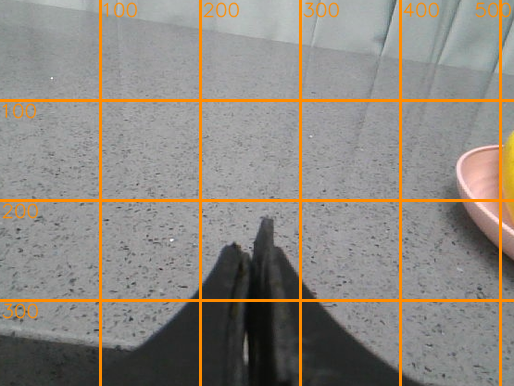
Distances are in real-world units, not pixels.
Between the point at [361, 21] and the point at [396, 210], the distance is 51 cm.
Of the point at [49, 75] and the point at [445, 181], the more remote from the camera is the point at [49, 75].
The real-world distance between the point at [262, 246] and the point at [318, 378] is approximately 6 cm.
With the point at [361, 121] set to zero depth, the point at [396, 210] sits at -15 cm.
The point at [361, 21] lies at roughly 72 cm from the camera.
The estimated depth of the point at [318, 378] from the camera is 6 cm.
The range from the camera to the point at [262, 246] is 12 cm.
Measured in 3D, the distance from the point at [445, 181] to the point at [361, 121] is 12 cm.
